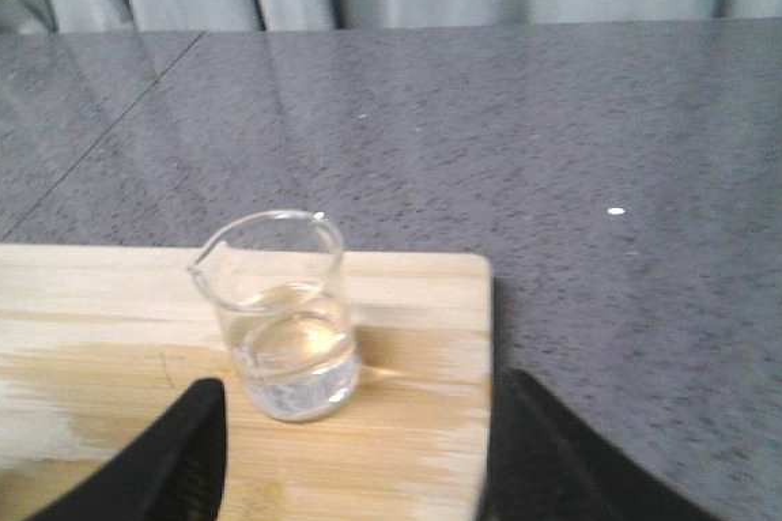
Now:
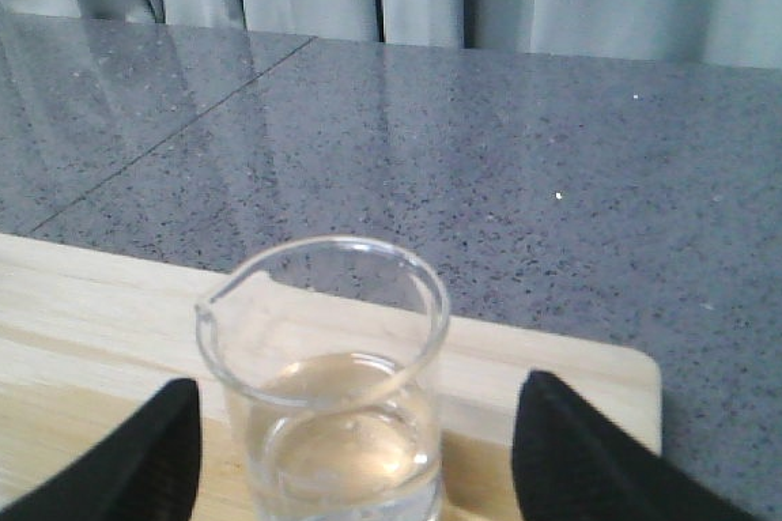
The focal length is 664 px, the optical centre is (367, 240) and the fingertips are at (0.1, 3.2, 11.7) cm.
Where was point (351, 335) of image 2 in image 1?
[286, 272]
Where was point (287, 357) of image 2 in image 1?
[250, 292]
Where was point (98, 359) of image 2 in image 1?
[102, 322]
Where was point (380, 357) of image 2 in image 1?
[306, 283]
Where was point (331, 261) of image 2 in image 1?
[265, 228]
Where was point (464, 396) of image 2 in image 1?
[366, 302]
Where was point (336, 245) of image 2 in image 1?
[268, 217]
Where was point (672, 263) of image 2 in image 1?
[504, 191]
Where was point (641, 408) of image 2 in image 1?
[478, 289]
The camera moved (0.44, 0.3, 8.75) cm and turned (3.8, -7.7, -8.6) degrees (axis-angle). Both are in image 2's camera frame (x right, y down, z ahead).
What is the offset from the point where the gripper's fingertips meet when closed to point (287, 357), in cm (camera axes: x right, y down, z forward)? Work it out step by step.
Same point in image 1: (250, 292)
Lens distortion: small
Corrected for the turn = (250, 292) rotated by (-3.8, 7.7, 8.6) degrees = (330, 324)
Disparity in x = 330 - 287 = 43 px
Pixels from centre = 330 - 367 = -37 px
Depth = (focal length · move right - pixels from centre · move ahead) / disparity = (664 · 0.44 - (-37) · 8.75) / 43 = (292.16 - (-323.75)) / 43 = 615.91 / 43 = 14.3 cm
Right of the camera = (x - centre x) · depth / focal length = (287 - 367) · 14.3 / 664 = -1.7 cm
Down from the camera = (y - centre y) · depth / focal length = (357 - 240) · 14.3 / 664 = 2.5 cm
Offset = (right, down, depth) - fingertips = (-1.7, 2.5, 14.3) - (0.1, 3.2, 11.7) = (-1.8, -0.7, 2.6) cm
Would the fingertips close on that exact spot? no
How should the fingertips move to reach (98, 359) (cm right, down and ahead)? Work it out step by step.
Same point in image 1: (102, 322)
Lens distortion: small
Corrected for the turn = (102, 322) rotated by (-3.8, 7.7, 8.6) degrees = (187, 330)
Disparity in x = 187 - 98 = 89 px
Pixels from centre = 187 - 367 = -180 px
Depth = (focal length · move right - pixels from centre · move ahead) / disparity = (664 · 0.44 - (-180) · 8.75) / 89 = (292.16 - (-1575)) / 89 = 1867.16 / 89 = 21.0 cm
Right of the camera = (x - centre x) · depth / focal length = (98 - 367) · 21.0 / 664 = -8.5 cm
Down from the camera = (y - centre y) · depth / focal length = (359 - 240) · 21.0 / 664 = 3.8 cm
Offset = (right, down, depth) - fingertips = (-8.5, 3.8, 21.0) - (0.1, 3.2, 11.7) = (-8.6, 0.6, 9.3) cm
Would the fingertips close on that exact spot? no
